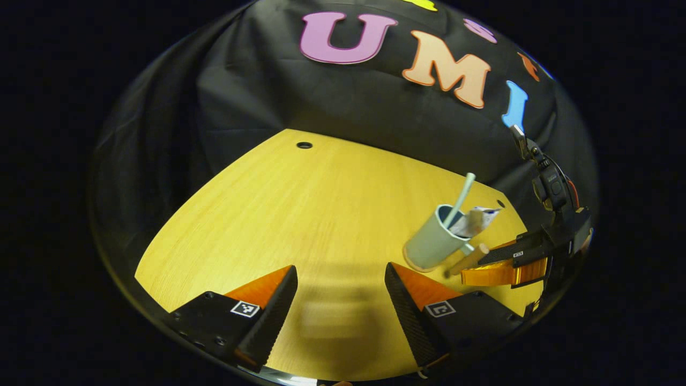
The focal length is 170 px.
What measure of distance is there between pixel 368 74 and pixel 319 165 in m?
0.365

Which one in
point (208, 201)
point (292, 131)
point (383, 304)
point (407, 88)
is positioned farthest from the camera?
point (292, 131)

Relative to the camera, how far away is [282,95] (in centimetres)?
46.0

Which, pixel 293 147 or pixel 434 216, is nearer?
pixel 434 216

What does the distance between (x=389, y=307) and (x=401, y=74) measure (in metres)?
0.653

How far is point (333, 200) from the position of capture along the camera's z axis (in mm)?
353

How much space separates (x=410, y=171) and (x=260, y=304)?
1.855 ft

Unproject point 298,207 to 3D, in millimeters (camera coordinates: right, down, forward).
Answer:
(-86, 21, 317)

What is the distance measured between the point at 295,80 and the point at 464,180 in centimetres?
77.3

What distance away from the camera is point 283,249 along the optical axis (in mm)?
243

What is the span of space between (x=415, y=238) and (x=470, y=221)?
10.5cm

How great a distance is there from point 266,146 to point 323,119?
0.219 metres

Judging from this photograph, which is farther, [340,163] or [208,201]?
[340,163]

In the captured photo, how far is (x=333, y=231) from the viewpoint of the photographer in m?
0.292

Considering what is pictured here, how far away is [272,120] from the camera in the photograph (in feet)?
1.718

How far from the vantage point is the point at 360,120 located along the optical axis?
52.7 centimetres

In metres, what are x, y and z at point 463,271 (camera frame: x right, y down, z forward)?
(0.170, 0.118, 0.180)

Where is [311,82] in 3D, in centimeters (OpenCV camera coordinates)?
(-10.5, -42.0, 42.7)

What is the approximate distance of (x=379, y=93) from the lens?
443 mm

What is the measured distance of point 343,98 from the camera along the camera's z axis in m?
0.469

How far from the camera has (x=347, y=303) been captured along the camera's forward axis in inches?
7.69

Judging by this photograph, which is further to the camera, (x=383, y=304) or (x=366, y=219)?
(x=366, y=219)

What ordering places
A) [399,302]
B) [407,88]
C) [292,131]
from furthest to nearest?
[292,131]
[407,88]
[399,302]
